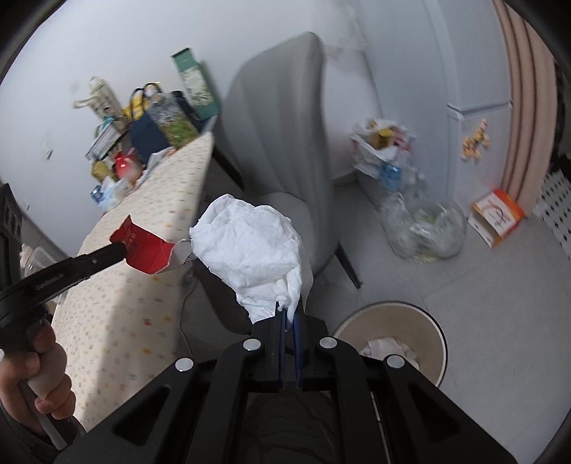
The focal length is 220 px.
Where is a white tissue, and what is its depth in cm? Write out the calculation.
Position in the image: (249, 246)
Edge pixels: (225, 284), (293, 226)
Apparent span = sqrt((293 - 225)^2 + (284 - 226)^2) = 89 px
Real span ≈ 5.0 cm
Depth = focal length * real span / apparent span = 220 * 5.0 / 89 = 12.4 cm
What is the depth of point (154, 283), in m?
0.218
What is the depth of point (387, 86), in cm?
70.5
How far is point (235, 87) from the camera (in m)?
0.547
